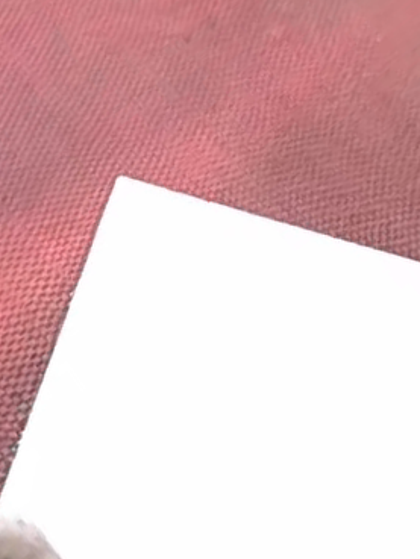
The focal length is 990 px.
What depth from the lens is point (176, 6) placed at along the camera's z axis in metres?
0.790

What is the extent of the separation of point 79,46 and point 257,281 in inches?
9.65

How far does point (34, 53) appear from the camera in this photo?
75.4 centimetres

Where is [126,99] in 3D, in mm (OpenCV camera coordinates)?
(-63, -138, 746)

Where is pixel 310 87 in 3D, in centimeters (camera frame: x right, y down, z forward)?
(7.9, -15.1, 77.4)

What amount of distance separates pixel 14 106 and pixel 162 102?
0.373 feet

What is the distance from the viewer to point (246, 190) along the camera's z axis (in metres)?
0.736

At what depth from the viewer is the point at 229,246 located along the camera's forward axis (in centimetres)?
68.1

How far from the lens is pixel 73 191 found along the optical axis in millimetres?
708

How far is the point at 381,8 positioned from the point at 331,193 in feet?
0.601

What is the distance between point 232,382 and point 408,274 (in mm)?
158

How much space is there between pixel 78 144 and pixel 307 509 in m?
0.308

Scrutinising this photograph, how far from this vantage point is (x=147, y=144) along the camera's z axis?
2.402 ft

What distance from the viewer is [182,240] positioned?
0.672 metres

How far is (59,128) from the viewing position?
2.389 feet

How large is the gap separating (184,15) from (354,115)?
158 mm

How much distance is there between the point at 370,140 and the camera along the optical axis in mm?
764

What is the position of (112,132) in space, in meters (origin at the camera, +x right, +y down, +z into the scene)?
(-0.072, -0.110, 0.733)
